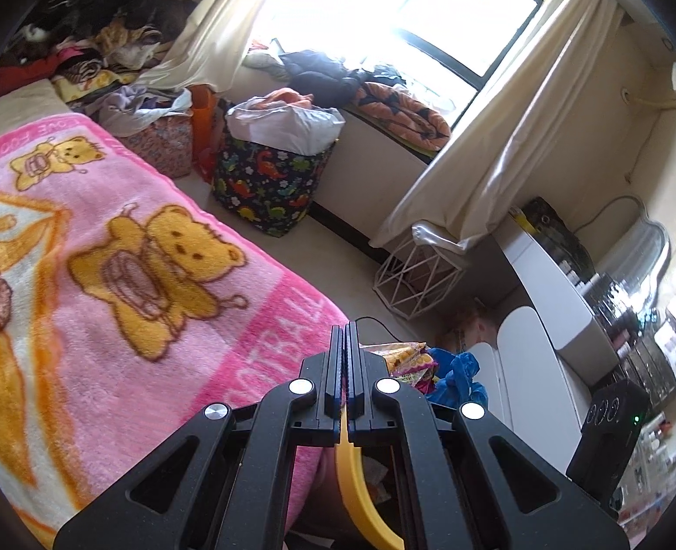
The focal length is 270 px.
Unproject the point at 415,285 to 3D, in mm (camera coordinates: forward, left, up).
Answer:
(1393, -414, -57)

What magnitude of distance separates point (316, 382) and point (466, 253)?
4.076 feet

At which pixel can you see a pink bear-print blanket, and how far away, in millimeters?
(123, 255), 232 millimeters

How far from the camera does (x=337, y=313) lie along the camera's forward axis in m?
0.397

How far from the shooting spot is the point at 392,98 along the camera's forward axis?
115.0cm

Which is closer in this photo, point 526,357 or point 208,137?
point 526,357

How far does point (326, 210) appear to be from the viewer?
59.80 inches

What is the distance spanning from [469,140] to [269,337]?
116.3cm

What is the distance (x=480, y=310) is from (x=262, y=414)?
4.357 ft

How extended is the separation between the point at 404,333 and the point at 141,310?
46.89 inches

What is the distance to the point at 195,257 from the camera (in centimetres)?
29.7

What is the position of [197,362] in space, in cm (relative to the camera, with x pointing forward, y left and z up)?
(22.3, 13.5, -8.4)

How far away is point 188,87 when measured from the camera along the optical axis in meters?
0.995

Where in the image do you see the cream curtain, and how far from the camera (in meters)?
[494, 167], 0.959 meters

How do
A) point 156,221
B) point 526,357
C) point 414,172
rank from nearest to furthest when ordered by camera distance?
point 156,221, point 526,357, point 414,172

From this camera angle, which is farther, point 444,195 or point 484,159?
point 444,195

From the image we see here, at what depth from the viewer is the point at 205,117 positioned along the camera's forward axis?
115.5 cm

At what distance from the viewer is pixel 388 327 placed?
1.238 metres

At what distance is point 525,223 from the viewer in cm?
102.2
